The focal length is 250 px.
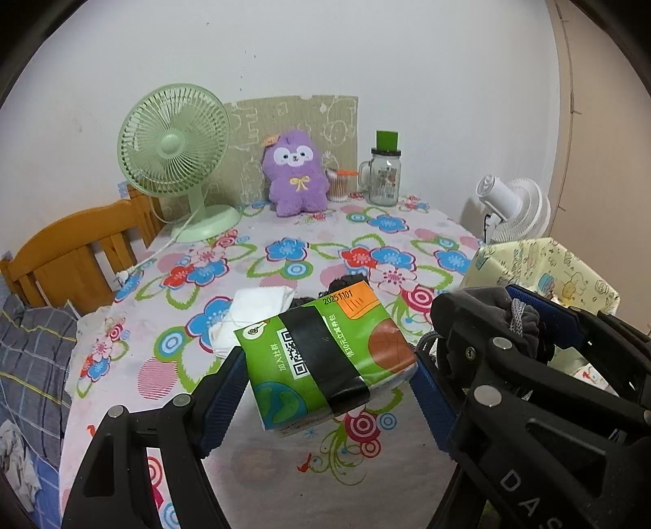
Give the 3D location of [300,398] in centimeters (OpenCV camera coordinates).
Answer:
(-1.1, 4.6, 9.3)

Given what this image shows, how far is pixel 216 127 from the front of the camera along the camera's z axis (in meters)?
0.340

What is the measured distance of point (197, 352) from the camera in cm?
24.4

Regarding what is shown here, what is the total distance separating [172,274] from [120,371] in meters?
0.200

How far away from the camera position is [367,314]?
0.388 feet

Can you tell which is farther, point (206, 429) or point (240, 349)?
point (240, 349)

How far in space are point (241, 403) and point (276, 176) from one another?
469 mm

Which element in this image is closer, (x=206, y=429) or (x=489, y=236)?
(x=206, y=429)

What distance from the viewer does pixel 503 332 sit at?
0.222ft

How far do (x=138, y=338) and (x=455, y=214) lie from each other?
98.1cm

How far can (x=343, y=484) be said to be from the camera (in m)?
0.143

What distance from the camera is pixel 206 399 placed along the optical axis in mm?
70

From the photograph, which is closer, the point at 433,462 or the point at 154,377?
the point at 433,462

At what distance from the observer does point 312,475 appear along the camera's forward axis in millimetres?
150

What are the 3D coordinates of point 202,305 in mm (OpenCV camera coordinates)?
(-170, 28, 307)

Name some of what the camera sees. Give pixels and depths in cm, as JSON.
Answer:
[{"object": "floral table", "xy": [284, 468], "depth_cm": 15.4}]

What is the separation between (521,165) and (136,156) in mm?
1284

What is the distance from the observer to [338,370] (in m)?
0.101
